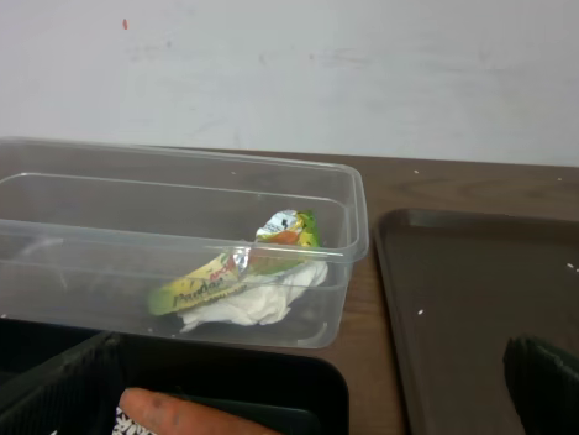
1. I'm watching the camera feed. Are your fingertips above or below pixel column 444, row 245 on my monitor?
below
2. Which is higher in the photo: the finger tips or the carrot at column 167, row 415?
the finger tips
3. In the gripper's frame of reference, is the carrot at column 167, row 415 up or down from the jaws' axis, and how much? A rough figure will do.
down: 13 centimeters
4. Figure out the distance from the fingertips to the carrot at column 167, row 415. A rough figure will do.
~18 centimeters
